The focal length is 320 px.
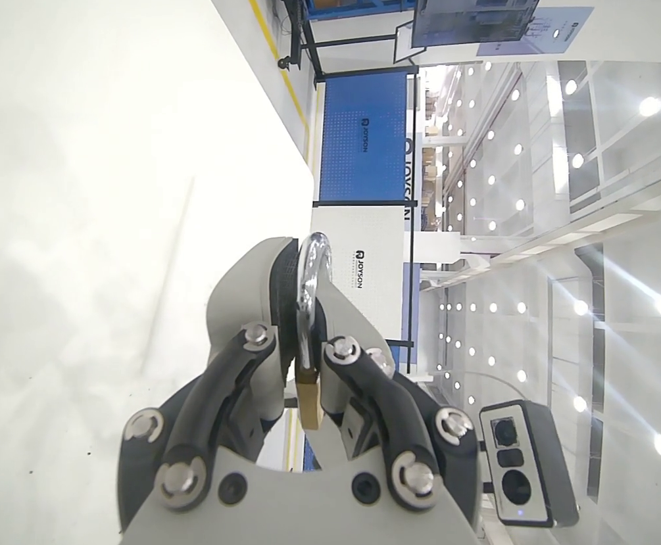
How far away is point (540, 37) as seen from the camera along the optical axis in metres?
2.879

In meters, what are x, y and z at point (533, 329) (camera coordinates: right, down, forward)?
(3.326, 0.927, 5.290)

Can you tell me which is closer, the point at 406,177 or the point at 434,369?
the point at 406,177

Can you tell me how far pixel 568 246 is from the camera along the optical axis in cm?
466.4

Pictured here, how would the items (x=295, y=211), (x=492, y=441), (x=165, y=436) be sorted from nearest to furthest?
(x=165, y=436), (x=492, y=441), (x=295, y=211)

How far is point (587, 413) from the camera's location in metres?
4.356

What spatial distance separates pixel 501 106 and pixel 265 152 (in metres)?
6.208

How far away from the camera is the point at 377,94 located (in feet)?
11.220

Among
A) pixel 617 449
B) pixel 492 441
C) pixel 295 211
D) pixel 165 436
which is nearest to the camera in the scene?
pixel 165 436

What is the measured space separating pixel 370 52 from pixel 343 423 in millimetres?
3935

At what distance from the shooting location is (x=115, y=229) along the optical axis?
218 millimetres

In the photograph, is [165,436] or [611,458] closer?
[165,436]

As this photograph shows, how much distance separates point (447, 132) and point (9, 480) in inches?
270.97

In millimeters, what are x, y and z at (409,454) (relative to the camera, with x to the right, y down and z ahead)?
(16, 38, 66)

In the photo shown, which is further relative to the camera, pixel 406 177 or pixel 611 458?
pixel 611 458

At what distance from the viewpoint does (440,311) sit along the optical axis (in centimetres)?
686.4

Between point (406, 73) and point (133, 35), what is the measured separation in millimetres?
3853

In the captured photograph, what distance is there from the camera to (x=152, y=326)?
0.266 meters

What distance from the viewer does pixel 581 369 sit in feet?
14.714

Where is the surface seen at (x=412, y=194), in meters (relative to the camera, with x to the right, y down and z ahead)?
(0.824, -0.786, 3.245)

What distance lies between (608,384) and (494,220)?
9.720 feet

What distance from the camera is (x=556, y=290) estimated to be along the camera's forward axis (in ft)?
15.974

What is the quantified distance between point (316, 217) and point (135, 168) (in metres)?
3.241
